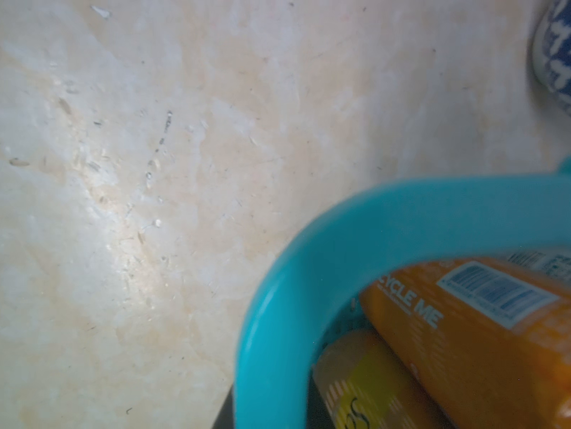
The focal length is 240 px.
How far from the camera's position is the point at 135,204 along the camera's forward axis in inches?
5.12

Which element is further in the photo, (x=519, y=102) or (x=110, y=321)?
(x=519, y=102)

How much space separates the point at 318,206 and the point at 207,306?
0.299 feet

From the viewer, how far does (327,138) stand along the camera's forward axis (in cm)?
14.4

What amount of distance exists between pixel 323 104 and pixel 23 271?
0.190m

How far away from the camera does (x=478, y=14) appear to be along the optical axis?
148mm

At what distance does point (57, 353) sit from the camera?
5.38 inches

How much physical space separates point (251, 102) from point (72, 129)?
0.093 m

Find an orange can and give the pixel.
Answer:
(510, 335)

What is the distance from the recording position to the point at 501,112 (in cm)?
16.2

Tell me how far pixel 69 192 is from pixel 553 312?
0.207 metres

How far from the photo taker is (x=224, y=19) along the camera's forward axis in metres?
0.124

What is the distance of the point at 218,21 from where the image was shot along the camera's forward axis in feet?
0.404

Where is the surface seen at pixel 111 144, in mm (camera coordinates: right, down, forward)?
(-92, -34, 123)

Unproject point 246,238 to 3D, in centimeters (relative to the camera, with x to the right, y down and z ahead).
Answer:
(-2.5, 1.4, 14.5)

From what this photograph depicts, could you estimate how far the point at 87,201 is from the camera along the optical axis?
0.126 metres

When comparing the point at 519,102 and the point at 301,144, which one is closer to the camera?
the point at 301,144

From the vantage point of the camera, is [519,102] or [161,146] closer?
[161,146]
